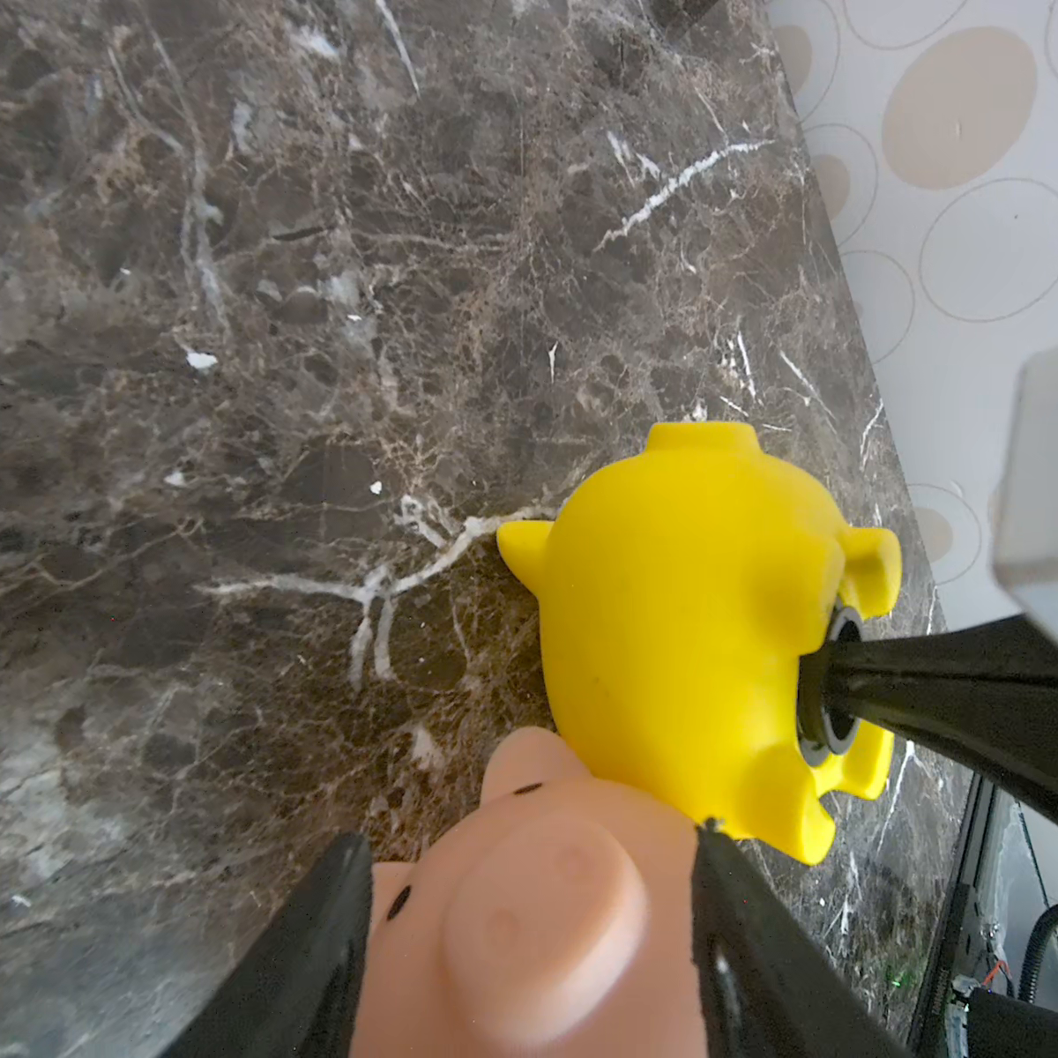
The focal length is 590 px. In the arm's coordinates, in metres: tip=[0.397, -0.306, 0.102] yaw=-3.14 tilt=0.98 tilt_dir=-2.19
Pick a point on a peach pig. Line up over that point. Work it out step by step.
Peach pig: pixel (543, 927)
Going straight down, the gripper lands at: (315, 802)
Gap right in the image: about 0.008 m
Gap up in the image: about -0.012 m
Image right, in the arm's axes = (cos(yaw), sin(yaw)) = (cos(-3.14), sin(-3.14)) = (-1.000, -0.002)
Image up, in the arm's axes = (-sin(yaw), cos(yaw)) = (0.002, -1.000)
Move = gap right * image right + gap up * image up = 0.008 * (-1.000, -0.002) + (-0.012) * (0.002, -1.000) = (-0.008, 0.012) m
Goal = tip + move = (0.397, -0.306) + (-0.008, 0.012) = (0.389, -0.294) m
Distance to move = sqrt((-0.008)^2 + 0.012^2) = 0.014 m
Lined up to begin with (within 0.02 m)? 0.014 < 0.02, so yes
